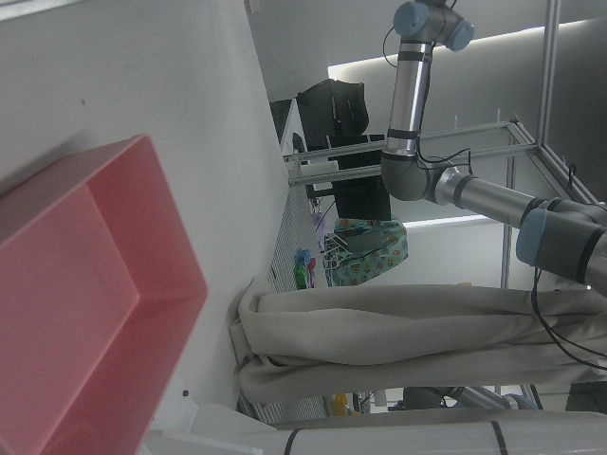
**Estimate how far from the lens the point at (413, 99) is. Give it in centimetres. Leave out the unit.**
107.0

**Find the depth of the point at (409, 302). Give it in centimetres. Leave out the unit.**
95.4

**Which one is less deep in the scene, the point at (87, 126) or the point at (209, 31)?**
point at (87, 126)

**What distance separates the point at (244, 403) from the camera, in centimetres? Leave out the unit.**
97.4

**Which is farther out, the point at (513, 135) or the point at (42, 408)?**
point at (513, 135)

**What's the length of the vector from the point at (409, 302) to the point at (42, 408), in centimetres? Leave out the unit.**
71.5

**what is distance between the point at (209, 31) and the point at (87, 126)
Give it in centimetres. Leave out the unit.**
57.9

